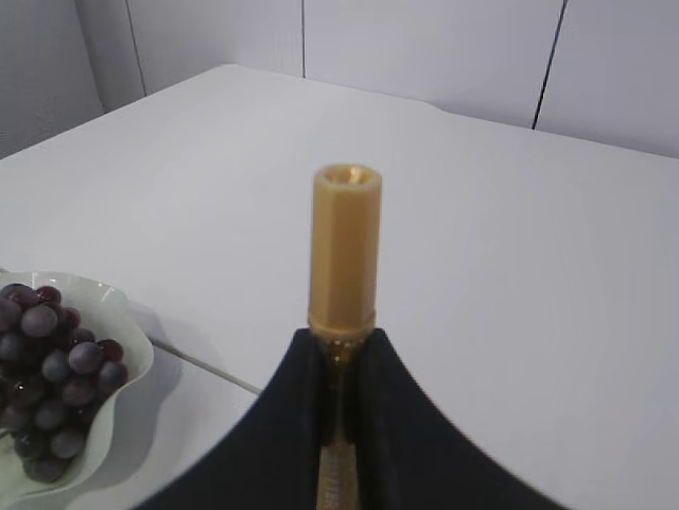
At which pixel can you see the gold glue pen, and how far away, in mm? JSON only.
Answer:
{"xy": [346, 255], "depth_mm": 95}

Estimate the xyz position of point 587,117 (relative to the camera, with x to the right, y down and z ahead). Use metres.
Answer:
(0.342, -0.163, 0.730)

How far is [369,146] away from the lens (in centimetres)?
70.4

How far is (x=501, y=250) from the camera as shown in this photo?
0.513 m

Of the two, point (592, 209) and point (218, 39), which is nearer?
point (592, 209)

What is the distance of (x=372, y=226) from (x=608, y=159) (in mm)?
672

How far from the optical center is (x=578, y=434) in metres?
0.344

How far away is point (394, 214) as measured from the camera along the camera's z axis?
0.566 meters

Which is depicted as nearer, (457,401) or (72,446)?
(72,446)

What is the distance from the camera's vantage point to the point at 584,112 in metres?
0.728

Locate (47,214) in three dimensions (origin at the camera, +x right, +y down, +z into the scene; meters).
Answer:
(-0.317, -0.023, 0.566)

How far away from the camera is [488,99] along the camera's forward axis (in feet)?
2.565

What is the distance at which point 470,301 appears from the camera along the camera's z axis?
45.1cm

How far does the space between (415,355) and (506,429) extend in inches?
3.27

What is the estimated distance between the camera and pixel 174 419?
0.356m

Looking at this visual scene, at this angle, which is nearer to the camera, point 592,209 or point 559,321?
point 559,321

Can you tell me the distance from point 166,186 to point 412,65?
16.77 inches

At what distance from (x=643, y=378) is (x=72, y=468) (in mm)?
389
